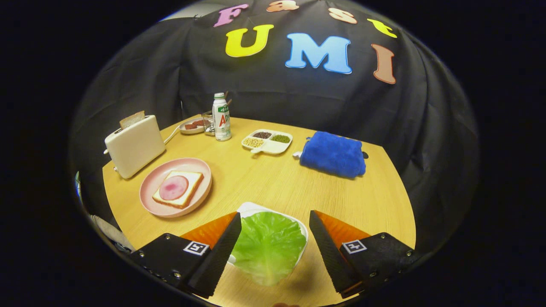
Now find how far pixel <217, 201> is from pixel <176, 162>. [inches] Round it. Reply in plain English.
Around 7 inches, point to point.
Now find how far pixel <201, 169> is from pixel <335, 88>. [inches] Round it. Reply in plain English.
Around 27 inches, point to point.
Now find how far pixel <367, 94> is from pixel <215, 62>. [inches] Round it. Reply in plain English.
Around 33 inches, point to point.
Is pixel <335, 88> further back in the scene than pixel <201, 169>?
Yes.
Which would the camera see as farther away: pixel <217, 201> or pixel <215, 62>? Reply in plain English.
Farther: pixel <215, 62>
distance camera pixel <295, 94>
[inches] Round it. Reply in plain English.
Around 24 inches.
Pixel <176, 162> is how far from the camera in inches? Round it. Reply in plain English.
It's roughly 12 inches from the lens.
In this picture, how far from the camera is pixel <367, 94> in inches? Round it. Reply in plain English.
About 21 inches.
